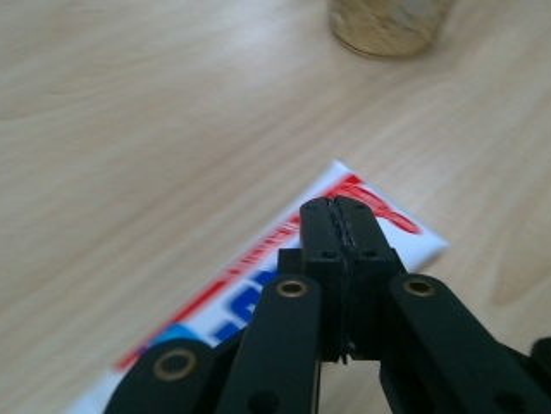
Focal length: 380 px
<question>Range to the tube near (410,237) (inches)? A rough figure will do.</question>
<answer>6</answer>
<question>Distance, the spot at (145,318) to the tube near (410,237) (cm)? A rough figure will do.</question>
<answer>12</answer>
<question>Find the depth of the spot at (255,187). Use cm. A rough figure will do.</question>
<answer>18</answer>
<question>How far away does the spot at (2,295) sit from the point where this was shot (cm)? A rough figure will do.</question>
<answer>16</answer>
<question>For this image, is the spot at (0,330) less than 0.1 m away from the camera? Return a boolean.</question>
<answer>False</answer>
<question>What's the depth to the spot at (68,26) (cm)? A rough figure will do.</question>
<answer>24</answer>
